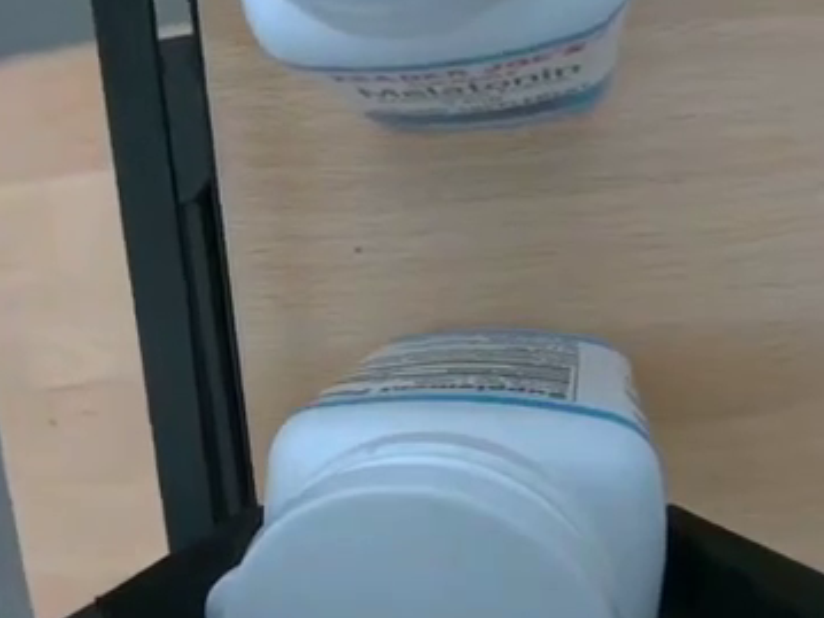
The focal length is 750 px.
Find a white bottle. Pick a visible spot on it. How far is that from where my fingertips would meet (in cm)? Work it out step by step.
Where the fingertips would meet: pixel (467, 535), depth: about 11.0 cm
White bottle: pixel (430, 614), depth: about 7.0 cm
Ahead = object depth - fingertip depth = 7.0 - 11.0 = -4.0 cm
Right of the fingertips: about -0.7 cm
Down from the fingertips: about 0.1 cm
Straight-line distance = sqrt(ahead^2 + right^2 + down^2) = sqrt((-4.0)^2 + (-0.7)^2 + 0.1^2) = 4.1 cm
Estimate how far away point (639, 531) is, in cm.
8.3
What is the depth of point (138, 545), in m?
0.347
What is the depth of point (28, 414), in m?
0.349
